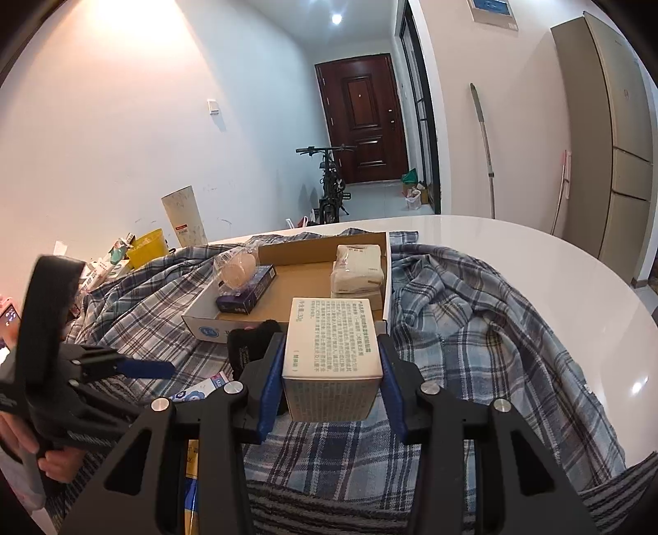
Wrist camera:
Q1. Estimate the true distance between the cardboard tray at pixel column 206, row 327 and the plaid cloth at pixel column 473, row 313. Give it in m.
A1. about 0.301 meters

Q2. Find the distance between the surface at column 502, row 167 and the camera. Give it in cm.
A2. about 114.8 centimeters

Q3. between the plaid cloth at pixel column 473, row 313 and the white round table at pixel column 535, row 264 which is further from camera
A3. the white round table

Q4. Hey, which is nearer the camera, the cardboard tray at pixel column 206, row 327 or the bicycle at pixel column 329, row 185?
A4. the cardboard tray

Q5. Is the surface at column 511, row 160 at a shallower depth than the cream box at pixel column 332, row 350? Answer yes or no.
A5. no

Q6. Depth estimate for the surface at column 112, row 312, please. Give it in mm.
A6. about 330 millimeters

